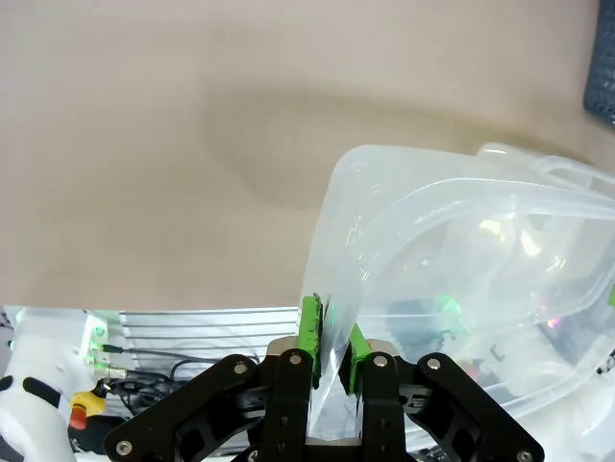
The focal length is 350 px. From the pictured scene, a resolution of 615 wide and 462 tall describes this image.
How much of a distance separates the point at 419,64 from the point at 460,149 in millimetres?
105

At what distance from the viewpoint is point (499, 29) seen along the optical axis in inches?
10.65

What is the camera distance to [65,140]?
238 millimetres

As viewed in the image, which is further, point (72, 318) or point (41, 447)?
point (72, 318)

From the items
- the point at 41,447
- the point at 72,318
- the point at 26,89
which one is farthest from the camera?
the point at 72,318

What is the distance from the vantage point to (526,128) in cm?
34.0

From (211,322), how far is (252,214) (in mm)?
325

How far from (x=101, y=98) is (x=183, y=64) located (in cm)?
7.3

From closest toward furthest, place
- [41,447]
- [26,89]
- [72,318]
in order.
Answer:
1. [26,89]
2. [41,447]
3. [72,318]

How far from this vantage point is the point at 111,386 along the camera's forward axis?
582 millimetres

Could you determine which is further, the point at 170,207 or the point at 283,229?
the point at 283,229

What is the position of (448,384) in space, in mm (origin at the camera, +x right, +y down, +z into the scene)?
(47, 49, 102)

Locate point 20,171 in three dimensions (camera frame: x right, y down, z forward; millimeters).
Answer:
(-261, -58, 237)

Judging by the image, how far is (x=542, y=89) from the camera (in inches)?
12.49

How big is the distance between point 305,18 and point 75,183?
9.43 inches

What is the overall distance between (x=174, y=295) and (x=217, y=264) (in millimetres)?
63

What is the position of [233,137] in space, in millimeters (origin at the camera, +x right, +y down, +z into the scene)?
(-61, -82, 278)

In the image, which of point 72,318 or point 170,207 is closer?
point 170,207

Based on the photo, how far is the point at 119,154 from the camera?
25.9 cm

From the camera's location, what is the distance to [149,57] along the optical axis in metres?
0.225

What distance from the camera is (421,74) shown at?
28.4 cm

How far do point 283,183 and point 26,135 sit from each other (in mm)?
243

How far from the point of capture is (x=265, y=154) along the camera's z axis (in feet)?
0.962
